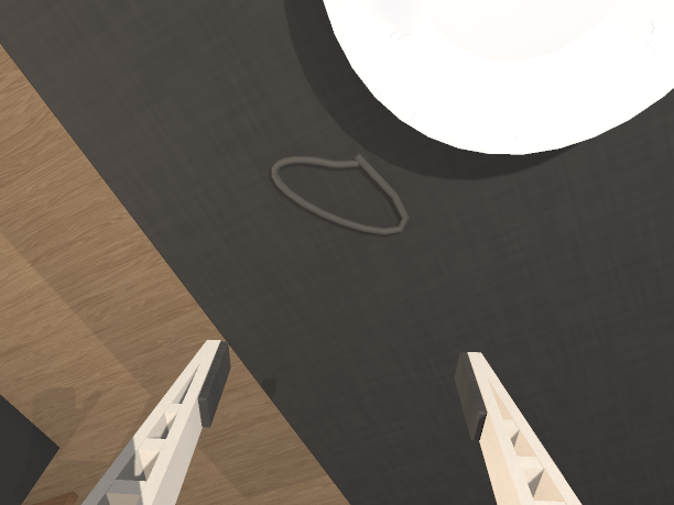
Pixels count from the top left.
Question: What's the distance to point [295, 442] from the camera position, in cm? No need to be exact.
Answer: It's about 156cm away.

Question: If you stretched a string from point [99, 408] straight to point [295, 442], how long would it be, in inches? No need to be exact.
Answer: approx 26in

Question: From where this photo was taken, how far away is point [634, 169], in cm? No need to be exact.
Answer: Point [634, 169] sits about 22cm away.

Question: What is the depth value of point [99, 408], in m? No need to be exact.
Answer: It's 1.51m away.

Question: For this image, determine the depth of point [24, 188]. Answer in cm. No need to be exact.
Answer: Maybe 114cm.

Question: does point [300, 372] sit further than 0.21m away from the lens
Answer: Yes

